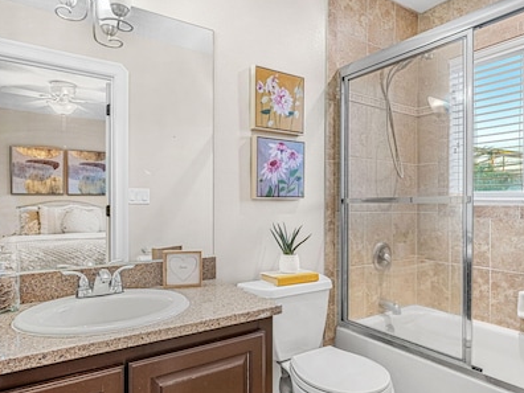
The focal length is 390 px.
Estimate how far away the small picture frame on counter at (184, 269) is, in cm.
171.4
